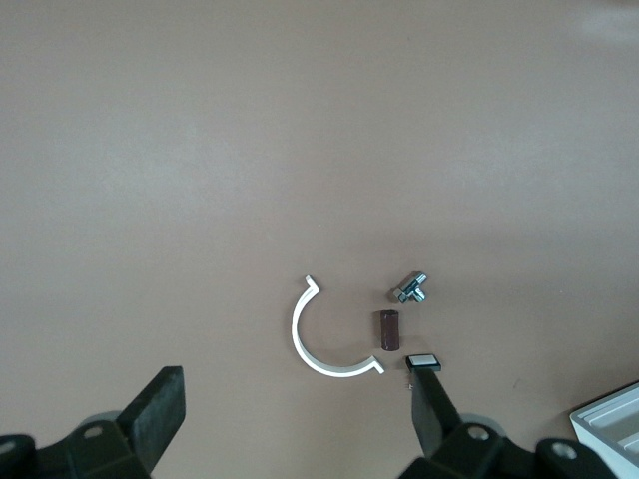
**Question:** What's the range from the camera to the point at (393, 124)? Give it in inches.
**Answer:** Approx. 23.9 inches

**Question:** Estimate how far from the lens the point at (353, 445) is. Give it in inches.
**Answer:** Approx. 26.0 inches

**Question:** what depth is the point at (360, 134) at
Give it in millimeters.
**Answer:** Approx. 605 millimeters

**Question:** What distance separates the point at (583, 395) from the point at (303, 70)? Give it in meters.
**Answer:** Approx. 0.735 meters

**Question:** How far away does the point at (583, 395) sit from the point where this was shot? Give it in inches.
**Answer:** Approx. 26.9 inches

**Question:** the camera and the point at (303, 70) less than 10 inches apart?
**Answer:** No

